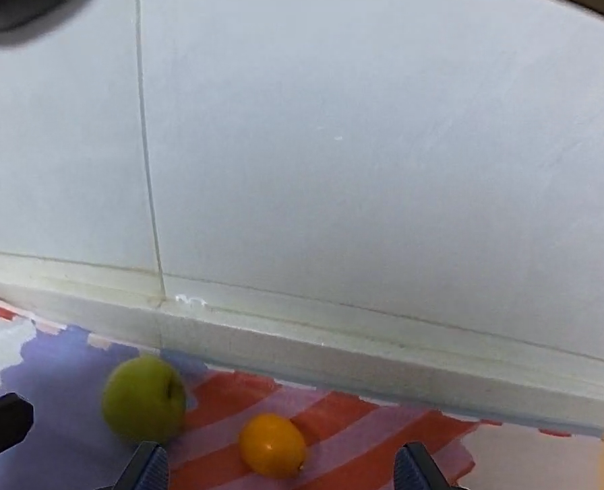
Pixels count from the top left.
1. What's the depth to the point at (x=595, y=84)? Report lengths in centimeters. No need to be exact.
14
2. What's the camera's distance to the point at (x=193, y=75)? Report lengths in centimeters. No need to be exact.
19
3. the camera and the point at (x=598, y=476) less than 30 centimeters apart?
yes
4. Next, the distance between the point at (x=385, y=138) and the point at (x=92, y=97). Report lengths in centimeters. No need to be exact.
16
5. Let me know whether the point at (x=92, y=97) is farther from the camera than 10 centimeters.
yes
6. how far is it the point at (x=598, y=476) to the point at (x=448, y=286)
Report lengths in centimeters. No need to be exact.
16
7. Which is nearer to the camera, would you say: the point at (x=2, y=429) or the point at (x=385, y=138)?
point at (x=2, y=429)
